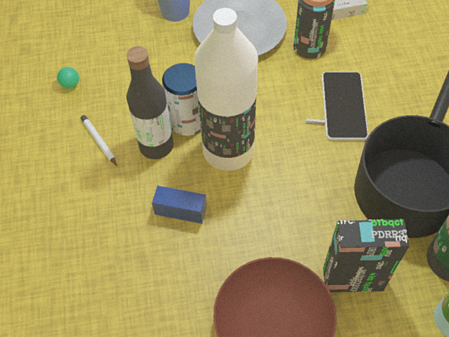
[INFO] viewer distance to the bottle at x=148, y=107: 92.7 cm
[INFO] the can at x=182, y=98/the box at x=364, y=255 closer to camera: the box
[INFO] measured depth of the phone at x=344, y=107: 108.7 cm
